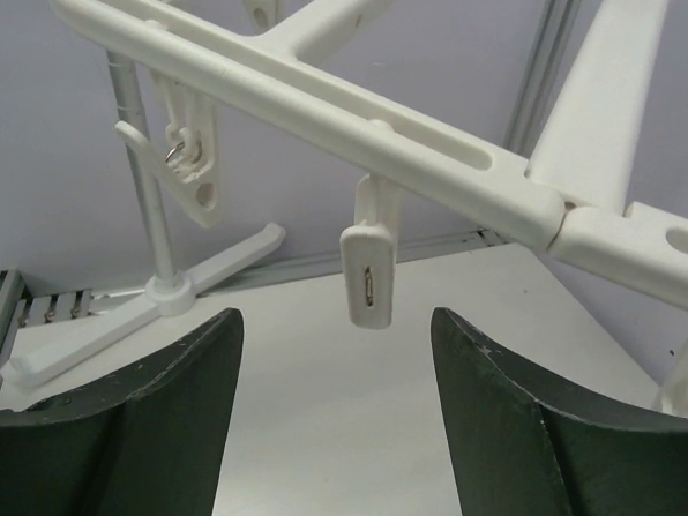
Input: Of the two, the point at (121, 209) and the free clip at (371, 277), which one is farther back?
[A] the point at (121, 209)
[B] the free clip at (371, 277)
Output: [A] the point at (121, 209)
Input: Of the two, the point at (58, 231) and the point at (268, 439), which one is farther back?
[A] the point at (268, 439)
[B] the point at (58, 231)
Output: [B] the point at (58, 231)
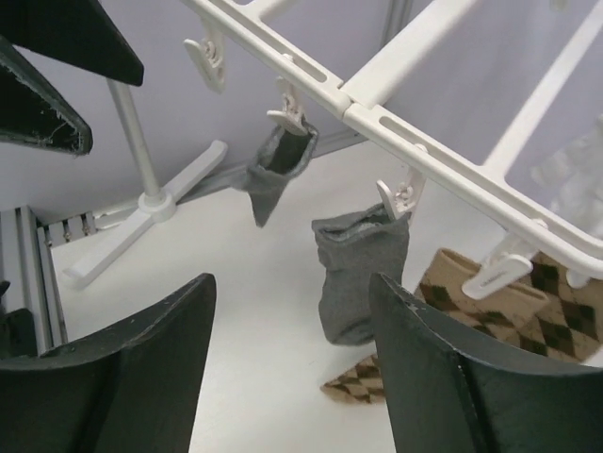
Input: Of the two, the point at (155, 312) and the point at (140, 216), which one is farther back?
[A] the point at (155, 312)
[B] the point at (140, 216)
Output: [B] the point at (140, 216)
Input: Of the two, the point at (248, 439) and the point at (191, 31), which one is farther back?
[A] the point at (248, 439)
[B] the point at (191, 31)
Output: [B] the point at (191, 31)
